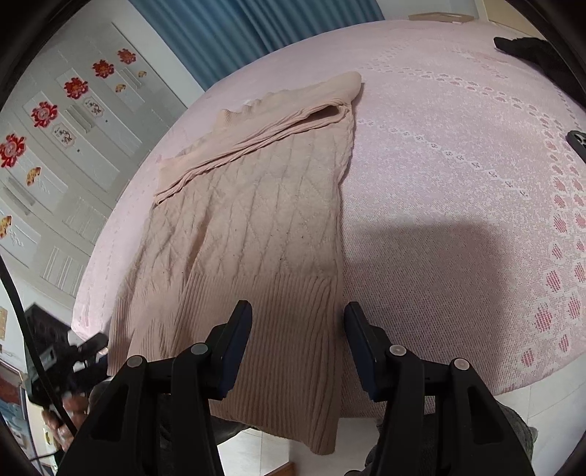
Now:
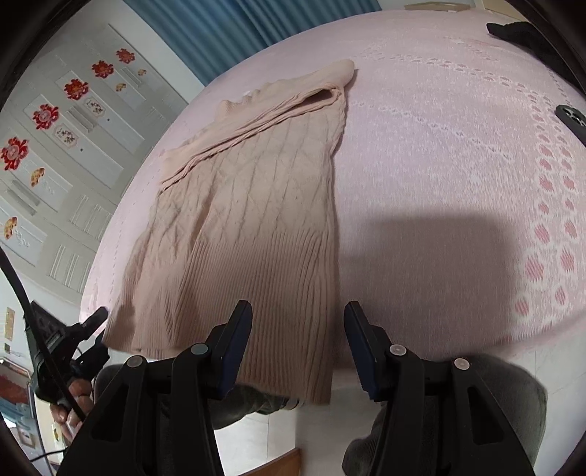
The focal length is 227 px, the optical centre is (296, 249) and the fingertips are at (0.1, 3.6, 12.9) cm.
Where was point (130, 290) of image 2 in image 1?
[123, 312]
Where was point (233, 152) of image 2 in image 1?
[232, 168]
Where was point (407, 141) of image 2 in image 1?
[421, 170]
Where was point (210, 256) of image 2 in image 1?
[206, 292]
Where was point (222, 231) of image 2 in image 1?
[219, 264]
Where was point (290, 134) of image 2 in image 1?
[294, 154]
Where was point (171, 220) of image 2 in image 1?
[165, 241]
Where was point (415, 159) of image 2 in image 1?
[430, 194]
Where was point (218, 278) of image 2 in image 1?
[216, 316]
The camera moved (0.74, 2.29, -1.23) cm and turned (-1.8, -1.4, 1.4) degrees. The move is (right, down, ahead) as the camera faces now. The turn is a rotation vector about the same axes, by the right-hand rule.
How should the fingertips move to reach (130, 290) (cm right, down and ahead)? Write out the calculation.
Match in image 1: (123, 312)
Lens distortion: too large to triangulate
Depth ≈ 23.2 cm
Right of the camera ≈ -21.5 cm
Down from the camera ≈ 5.3 cm
Offset = (right, down, depth) - fingertips = (-21.5, 5.3, 23.2) - (0.1, 3.6, 12.9) = (-21.6, 1.7, 10.3) cm
Is that point where the fingertips would close? no
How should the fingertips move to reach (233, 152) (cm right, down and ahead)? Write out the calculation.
Match in image 1: (232, 168)
Lens distortion: too large to triangulate
Depth ≈ 28.5 cm
Right of the camera ≈ -8.8 cm
Down from the camera ≈ -13.4 cm
Offset = (right, down, depth) - fingertips = (-8.8, -13.4, 28.5) - (0.1, 3.6, 12.9) = (-8.9, -17.0, 15.6) cm
Is that point where the fingertips would close? no
